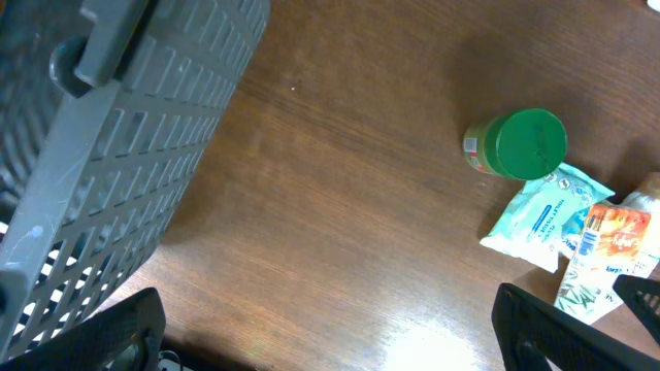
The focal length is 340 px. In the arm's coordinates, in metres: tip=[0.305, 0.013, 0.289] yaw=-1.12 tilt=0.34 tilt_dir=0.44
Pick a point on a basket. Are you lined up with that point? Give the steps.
Basket: at (103, 134)
Where the gripper would land: (330, 186)
Gap right in the image ~ -0.103 m
Gap up in the image ~ 0.050 m
Image right, in the arm's axes = (cos(yaw), sin(yaw)) = (cos(-1.12), sin(-1.12)) = (0.436, -0.900)
Image up, in the arm's axes = (-sin(yaw), cos(yaw)) = (0.900, 0.436)
Move = gap right * image right + gap up * image up = -0.103 * (0.436, -0.900) + 0.050 * (0.900, 0.436) = (0.000, 0.114) m
Target = tip + move = (0.305, 0.013) + (0.000, 0.114) = (0.305, 0.127) m
Distance to move = sqrt(0.000**2 + 0.114**2) = 0.114 m
Lined up (within 0.02 m)? 0.114 >= 0.02, so no
